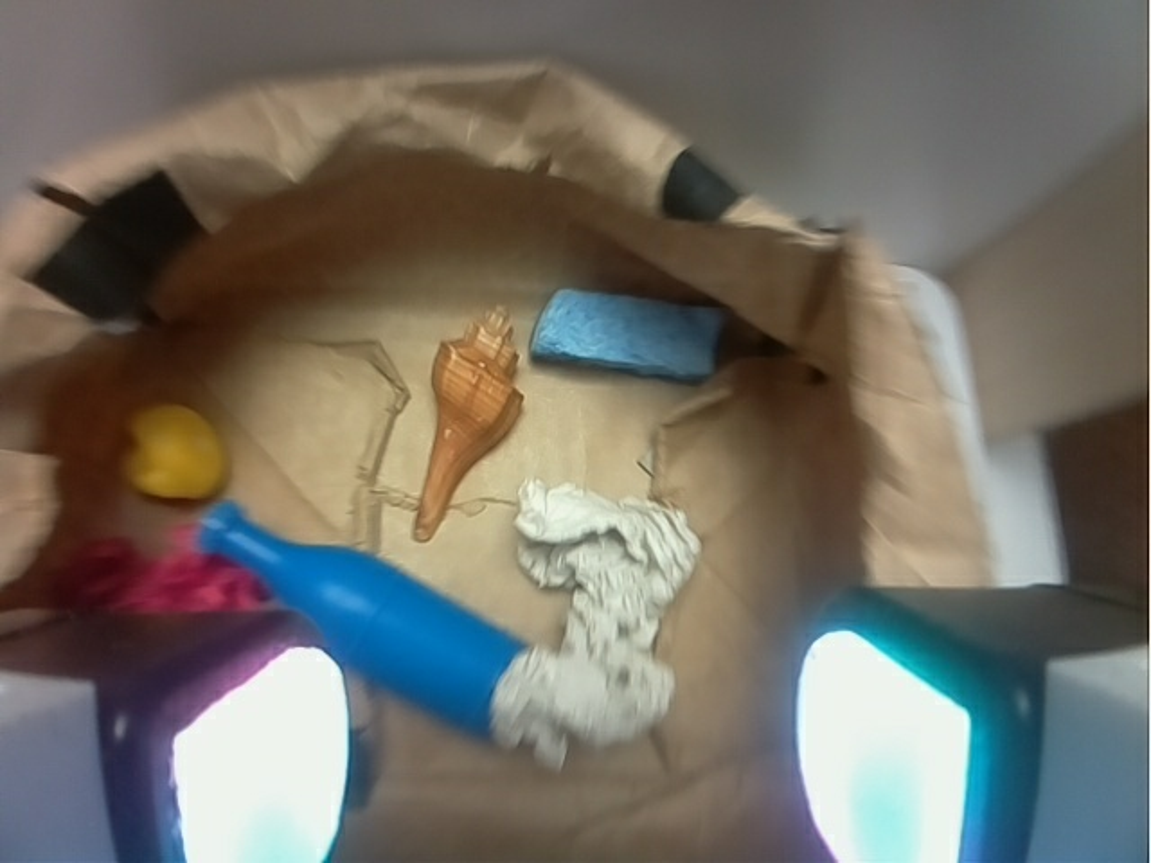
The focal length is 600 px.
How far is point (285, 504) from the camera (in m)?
0.21
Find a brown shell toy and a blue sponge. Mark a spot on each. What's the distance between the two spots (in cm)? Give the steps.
Brown shell toy: at (477, 400), depth ~ 21.3 cm
Blue sponge: at (624, 333), depth ~ 22.7 cm
Difference across the image ~ 6.1 cm
Depth difference = 22.7 - 21.3 = 1.4 cm
Straight-line distance = sqrt(difference across the image**2 + depth difference**2) = sqrt(6.1**2 + 1.4**2) = 6.3 cm
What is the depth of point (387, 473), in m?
0.22
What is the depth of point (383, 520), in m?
0.22
